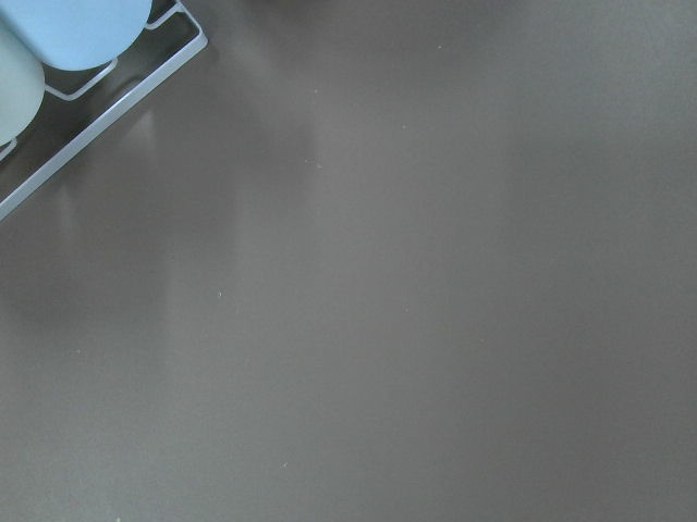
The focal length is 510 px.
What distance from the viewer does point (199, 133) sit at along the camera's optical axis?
355 millimetres

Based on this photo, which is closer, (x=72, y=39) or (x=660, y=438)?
(x=72, y=39)

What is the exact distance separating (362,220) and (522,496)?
0.219m

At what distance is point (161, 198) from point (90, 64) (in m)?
0.103

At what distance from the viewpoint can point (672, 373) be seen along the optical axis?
1.141 feet

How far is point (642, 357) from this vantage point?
1.142 feet

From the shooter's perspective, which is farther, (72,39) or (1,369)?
(1,369)

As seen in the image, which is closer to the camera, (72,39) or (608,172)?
(72,39)

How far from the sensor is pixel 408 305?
35.0 centimetres

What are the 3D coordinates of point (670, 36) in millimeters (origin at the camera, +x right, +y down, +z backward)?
(227, -161, -355)

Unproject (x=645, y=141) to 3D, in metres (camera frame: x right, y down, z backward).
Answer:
(0.207, -0.086, -0.353)

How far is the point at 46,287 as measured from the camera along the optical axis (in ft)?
1.152

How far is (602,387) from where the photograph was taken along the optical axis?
348mm

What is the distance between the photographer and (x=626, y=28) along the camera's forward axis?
0.356 metres

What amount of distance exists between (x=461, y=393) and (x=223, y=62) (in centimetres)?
28.4

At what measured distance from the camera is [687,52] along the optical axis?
13.97 inches

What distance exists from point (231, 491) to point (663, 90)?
410 mm

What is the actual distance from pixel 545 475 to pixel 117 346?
30.7 cm

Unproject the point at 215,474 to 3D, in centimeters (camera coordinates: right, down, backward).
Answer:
(-9.2, 14.4, -34.6)

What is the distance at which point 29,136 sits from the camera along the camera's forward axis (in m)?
0.352

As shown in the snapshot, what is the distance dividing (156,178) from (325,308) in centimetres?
14.9
